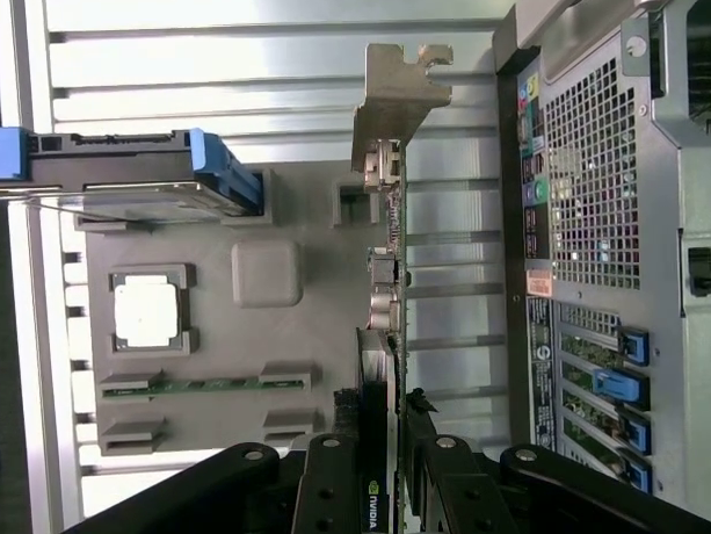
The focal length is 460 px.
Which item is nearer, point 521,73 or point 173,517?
point 173,517

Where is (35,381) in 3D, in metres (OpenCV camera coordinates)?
(-0.237, 0.085, 0.336)

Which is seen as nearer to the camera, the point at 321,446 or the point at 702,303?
the point at 321,446

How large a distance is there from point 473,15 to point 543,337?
24.6 cm

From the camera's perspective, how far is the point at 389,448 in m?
0.13

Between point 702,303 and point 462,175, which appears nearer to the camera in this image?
point 702,303

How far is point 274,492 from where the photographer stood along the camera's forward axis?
96 millimetres

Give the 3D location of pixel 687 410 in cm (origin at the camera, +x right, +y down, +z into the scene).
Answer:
(13.5, 5.8, 18.2)

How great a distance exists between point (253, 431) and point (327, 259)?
0.14 m

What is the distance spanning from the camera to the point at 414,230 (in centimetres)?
34.4

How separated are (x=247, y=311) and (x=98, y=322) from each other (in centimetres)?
10.8

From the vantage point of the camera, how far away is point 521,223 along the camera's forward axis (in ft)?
1.08

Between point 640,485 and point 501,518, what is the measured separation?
18.4 centimetres

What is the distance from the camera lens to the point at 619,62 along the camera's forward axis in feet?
0.69

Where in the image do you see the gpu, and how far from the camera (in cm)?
(384,284), 14.8 cm

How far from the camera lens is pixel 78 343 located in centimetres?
33.7

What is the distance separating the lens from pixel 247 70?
1.108 feet

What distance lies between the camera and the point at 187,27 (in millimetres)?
336

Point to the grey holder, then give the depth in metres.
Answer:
(314,331), 0.338 metres
